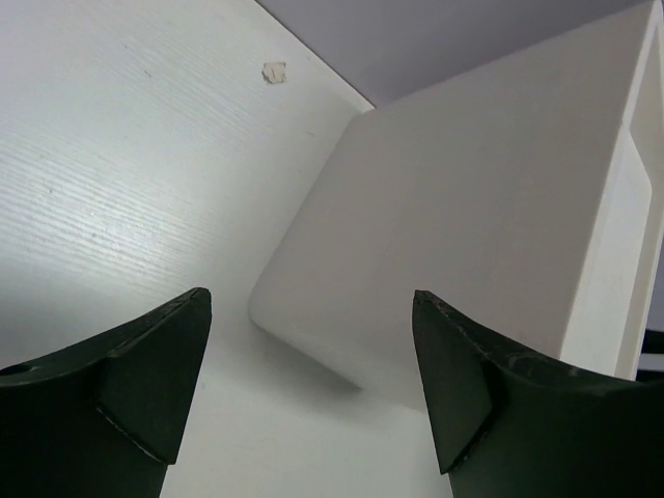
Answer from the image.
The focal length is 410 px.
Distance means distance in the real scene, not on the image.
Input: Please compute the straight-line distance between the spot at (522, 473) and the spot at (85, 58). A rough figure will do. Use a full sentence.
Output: The spot at (85, 58) lies at a distance from the spot at (522, 473) of about 15 inches.
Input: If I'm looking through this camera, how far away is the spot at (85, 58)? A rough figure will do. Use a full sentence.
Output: The spot at (85, 58) lies at roughly 12 inches from the camera.
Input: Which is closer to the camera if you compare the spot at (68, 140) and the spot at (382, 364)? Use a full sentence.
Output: Of the spot at (68, 140) and the spot at (382, 364), the camera is closer to the spot at (382, 364).
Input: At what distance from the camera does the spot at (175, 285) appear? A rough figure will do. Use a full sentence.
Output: From the lens, the spot at (175, 285) is about 14 inches away.
